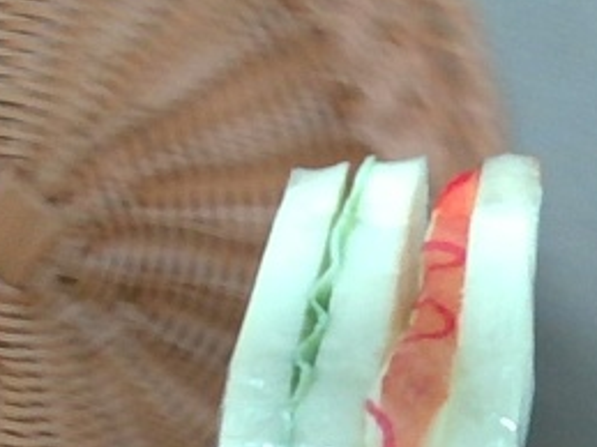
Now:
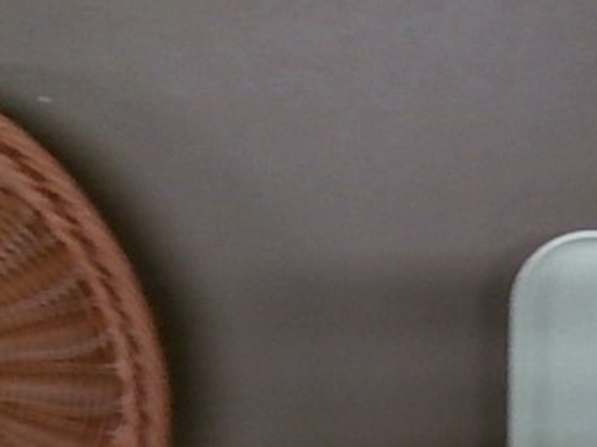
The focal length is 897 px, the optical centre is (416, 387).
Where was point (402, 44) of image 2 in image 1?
out of view
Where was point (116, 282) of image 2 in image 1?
hidden
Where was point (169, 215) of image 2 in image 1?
hidden
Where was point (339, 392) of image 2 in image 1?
out of view
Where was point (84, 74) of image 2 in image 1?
out of view
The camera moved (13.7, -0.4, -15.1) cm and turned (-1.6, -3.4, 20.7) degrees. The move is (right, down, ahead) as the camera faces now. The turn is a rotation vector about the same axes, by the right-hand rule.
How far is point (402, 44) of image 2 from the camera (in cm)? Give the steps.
Match in image 1: out of view, so can't triangulate
Depth by eye ≈ 39.2 cm
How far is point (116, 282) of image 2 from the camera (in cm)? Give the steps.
Match in image 1: hidden, so can't triangulate
Depth by eye ≈ 36.4 cm
